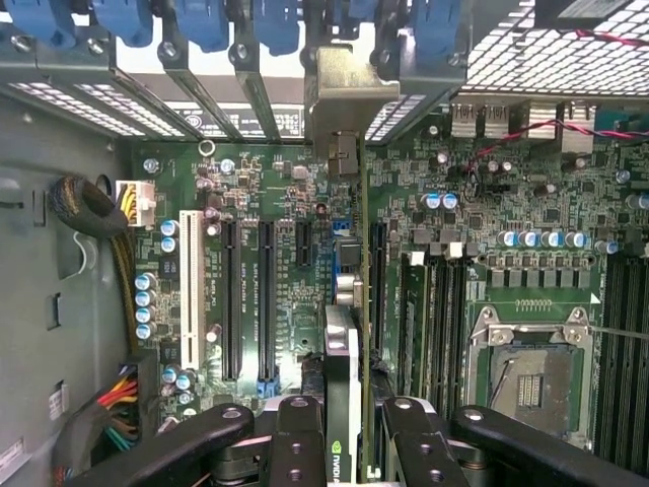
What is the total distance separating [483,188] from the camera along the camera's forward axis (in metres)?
0.23

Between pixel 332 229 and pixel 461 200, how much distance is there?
7.7cm

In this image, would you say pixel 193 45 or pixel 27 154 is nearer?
pixel 193 45

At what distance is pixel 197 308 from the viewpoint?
0.21m

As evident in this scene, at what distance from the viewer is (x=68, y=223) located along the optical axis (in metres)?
0.16

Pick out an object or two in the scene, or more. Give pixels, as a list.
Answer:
- gpu (344, 405)

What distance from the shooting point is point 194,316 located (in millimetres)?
215

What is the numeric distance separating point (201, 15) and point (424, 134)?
15.2 cm

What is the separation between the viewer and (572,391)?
9.43 inches

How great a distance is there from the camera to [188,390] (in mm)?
230

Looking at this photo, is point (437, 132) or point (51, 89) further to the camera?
point (437, 132)

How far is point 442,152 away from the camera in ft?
0.73

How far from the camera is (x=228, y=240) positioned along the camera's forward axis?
0.719ft

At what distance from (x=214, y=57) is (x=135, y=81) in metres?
0.03

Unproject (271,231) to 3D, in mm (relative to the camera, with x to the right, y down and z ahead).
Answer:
(-28, -9, 217)

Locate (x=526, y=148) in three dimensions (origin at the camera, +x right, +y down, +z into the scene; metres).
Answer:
(0.116, -0.057, 0.227)

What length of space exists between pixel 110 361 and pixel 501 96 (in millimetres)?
242

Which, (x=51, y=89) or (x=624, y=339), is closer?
(x=51, y=89)
